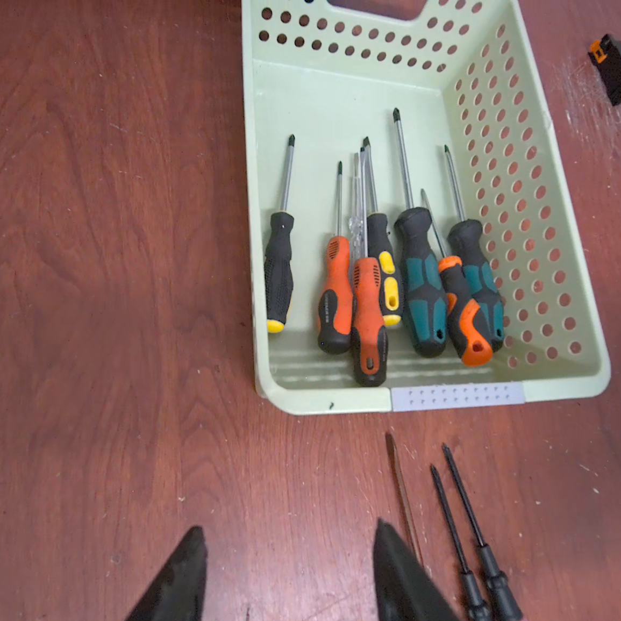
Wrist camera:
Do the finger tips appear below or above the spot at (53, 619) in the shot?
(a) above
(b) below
a
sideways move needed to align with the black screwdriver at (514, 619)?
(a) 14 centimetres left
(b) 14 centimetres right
b
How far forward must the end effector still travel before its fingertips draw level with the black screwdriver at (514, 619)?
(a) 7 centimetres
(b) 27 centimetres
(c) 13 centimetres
a
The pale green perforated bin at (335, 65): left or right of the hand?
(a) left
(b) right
b
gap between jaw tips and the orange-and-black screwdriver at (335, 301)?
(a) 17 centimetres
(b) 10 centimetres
a
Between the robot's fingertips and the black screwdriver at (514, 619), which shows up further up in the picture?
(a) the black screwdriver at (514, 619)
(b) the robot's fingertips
b
